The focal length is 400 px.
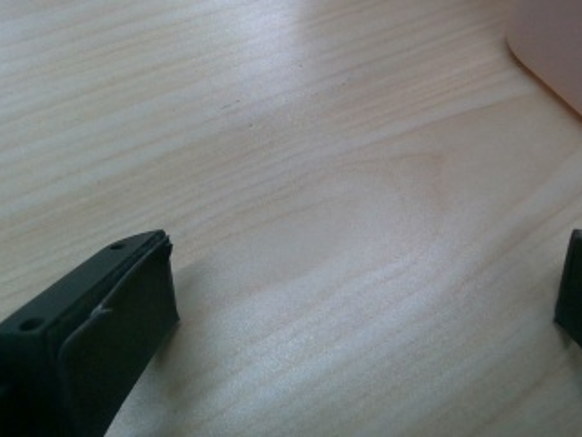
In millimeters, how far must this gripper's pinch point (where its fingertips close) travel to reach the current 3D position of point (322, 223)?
13

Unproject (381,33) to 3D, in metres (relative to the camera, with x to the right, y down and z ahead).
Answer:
(0.033, -0.068, 0.142)

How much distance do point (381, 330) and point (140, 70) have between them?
0.116 m

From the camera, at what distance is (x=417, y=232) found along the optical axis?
0.105 metres

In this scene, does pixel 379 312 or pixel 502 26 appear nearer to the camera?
pixel 379 312

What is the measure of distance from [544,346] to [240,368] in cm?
7.3

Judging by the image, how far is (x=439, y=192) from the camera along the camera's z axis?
0.110 metres

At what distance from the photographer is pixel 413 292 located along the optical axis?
0.322 ft

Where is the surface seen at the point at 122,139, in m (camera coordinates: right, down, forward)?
(-0.052, -0.024, 0.127)

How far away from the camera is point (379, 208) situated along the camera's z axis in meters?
0.109

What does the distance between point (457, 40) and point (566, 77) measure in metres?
0.040

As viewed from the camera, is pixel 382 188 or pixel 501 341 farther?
pixel 382 188

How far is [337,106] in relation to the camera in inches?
5.01

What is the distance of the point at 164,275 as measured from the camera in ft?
0.272

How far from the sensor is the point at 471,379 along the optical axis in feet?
0.288

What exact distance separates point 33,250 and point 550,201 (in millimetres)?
143

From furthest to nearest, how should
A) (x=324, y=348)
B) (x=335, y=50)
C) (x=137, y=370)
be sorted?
(x=335, y=50) → (x=324, y=348) → (x=137, y=370)

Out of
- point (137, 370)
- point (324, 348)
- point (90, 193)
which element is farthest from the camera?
point (90, 193)

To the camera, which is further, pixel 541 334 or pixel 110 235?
pixel 110 235

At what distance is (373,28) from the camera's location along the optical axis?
14.3cm

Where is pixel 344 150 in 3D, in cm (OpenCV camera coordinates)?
(1.7, -2.1, 11.9)

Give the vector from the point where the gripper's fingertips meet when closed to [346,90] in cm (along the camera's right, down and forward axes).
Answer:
(-0.1, -5.0, 1.8)

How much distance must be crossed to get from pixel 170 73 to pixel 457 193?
0.102 metres

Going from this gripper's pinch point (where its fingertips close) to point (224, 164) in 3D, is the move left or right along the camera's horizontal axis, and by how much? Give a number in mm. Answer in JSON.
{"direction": "left", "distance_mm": 39}

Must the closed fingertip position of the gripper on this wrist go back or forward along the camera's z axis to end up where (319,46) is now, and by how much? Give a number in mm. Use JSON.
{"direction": "forward", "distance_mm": 28}

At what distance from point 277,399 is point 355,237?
0.146 feet

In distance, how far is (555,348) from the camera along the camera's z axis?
0.089m
